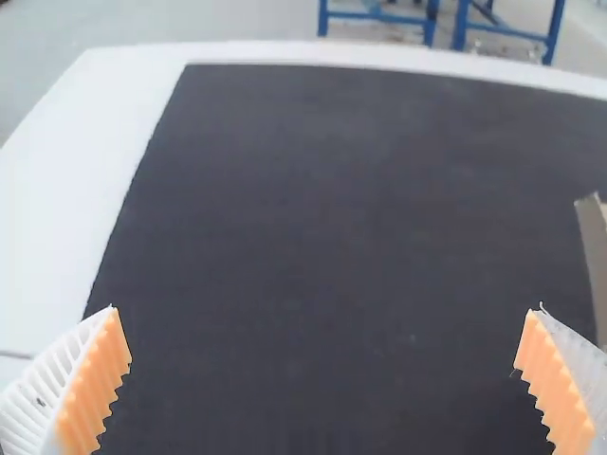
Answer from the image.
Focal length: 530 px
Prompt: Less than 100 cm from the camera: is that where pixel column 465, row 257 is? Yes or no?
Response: Yes

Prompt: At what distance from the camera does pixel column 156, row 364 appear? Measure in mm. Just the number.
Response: 399

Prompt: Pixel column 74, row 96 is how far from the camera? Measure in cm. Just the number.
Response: 79.4

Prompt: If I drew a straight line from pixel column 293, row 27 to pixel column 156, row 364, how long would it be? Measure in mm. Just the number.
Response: 3297

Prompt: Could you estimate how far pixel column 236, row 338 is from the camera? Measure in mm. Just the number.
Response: 429

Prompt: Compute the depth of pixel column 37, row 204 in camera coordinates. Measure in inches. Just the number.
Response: 21.9

